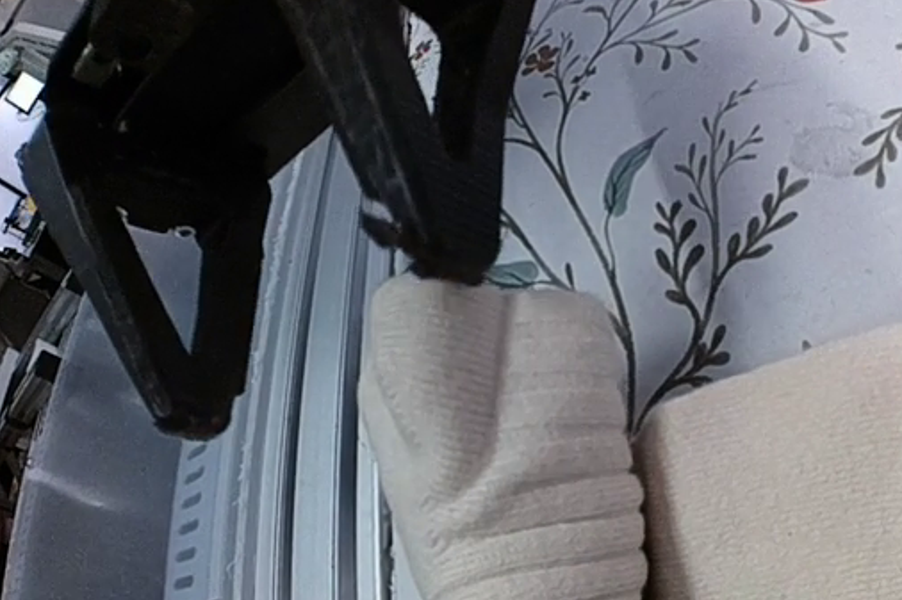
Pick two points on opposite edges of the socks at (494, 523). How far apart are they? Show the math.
Real size: about 3.5 cm
Edge pixels: (400, 536), (639, 505)
Size in the image = sqrt((639 - 400)^2 + (536 - 505)^2) = 241 px
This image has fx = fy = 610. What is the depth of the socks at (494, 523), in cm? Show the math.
Distance from the camera = focal length * real size / size in the image = 610 * 3.5 / 241 = 8.9 cm
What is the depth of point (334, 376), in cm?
18.8
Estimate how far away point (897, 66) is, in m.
0.117
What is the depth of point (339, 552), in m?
0.153
